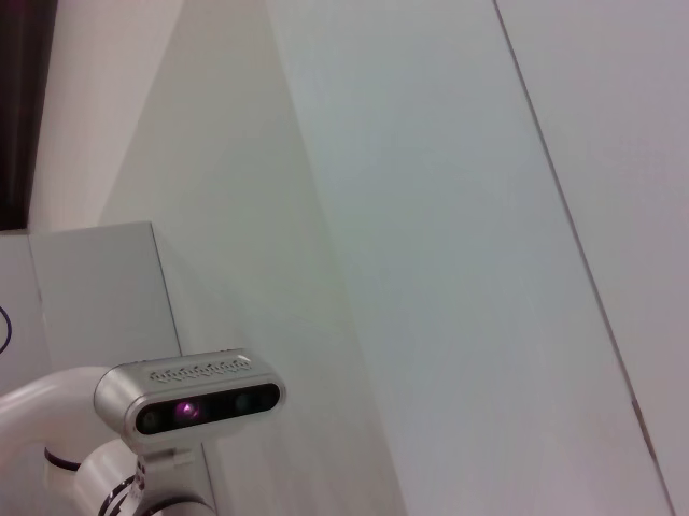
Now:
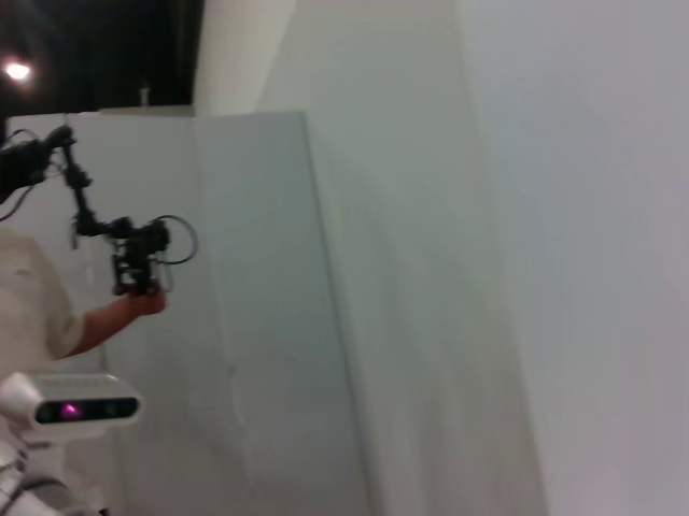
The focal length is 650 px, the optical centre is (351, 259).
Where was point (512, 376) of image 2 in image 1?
[381, 454]
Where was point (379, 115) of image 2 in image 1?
[230, 216]
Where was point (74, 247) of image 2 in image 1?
out of view
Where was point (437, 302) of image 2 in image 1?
[302, 392]
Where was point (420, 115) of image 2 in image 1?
[270, 212]
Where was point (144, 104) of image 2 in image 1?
out of view
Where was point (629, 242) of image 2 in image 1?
[464, 297]
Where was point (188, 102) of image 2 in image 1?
[25, 223]
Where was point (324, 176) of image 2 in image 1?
[178, 282]
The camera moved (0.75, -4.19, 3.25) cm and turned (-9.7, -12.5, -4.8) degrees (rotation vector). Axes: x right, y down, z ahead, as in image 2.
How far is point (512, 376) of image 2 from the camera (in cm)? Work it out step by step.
Same point in image 1: (381, 454)
Lens distortion: small
Without the rotation = (381, 454) rotated by (9.7, 12.5, 4.8) degrees = (511, 350)
Parallax in y = 350 - 376 = -26 px
Pixels from centre = 350 - 259 = 91 px
Depth = (focal length · move down - pixels from centre · move ahead) / parallax = (650 · (-4.19) - 91 · 3.25) / (-26) = (-2723.5 - 295.75) / (-26) = -3019.25 / (-26) = 116.1 cm
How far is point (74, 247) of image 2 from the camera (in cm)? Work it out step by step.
Same point in image 1: out of view, so can't triangulate
Depth by eye ≈ 191.9 cm
